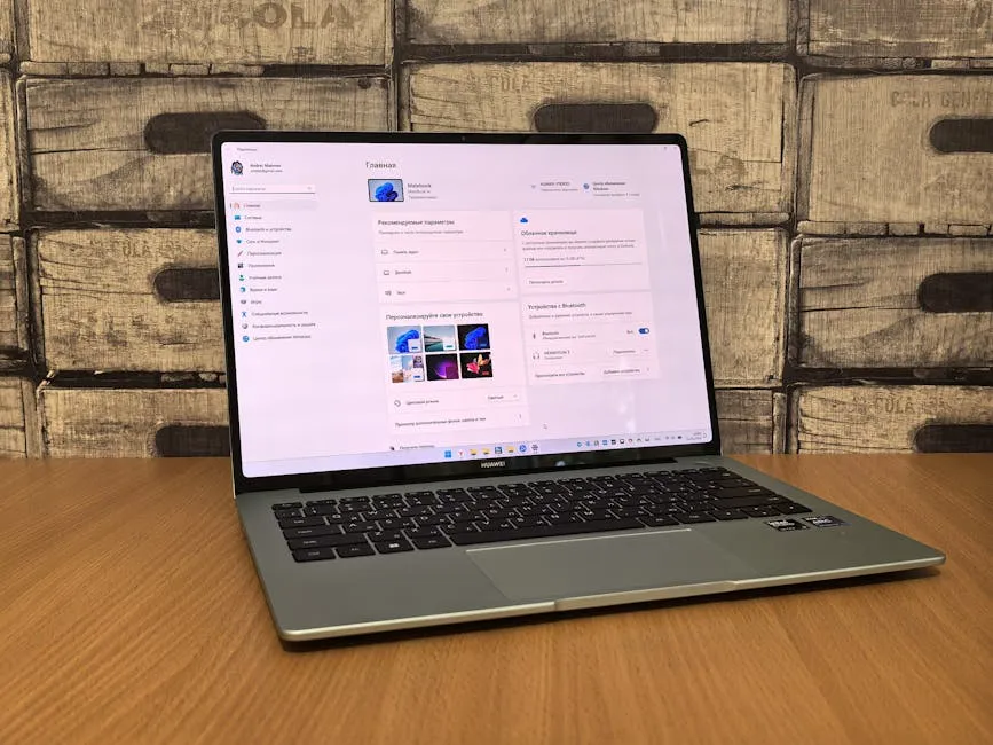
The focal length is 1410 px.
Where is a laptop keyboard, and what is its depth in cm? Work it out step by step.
Position in the image: (520, 514)
Edge pixels: (282, 527), (809, 509)
Size in the image = √((809 − 282)² + (527 − 509)²) = 527 px
Physical size ≈ 26.1 cm
Depth = focal length × physical size / size in the image = 1410 × 26.1 / 527 = 69.8 cm
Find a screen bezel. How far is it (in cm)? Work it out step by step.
Position in the image: (446, 468)
Edge pixels: (222, 306), (707, 354)
Size in the image = √((707 − 222)² + (354 − 306)²) = 487 px
Physical size ≈ 26.5 cm
Depth = focal length × physical size / size in the image = 1410 × 26.5 / 487 = 76.7 cm
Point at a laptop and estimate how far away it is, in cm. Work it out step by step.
Position in the image: (488, 384)
Edge pixels: (219, 235), (940, 562)
Size in the image = √((940 − 219)² + (562 − 235)²) = 792 px
Physical size ≈ 43.2 cm
Depth = focal length × physical size / size in the image = 1410 × 43.2 / 792 = 76.9 cm
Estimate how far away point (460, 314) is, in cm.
78.5
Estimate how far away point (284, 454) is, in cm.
75.0
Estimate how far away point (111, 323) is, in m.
0.855
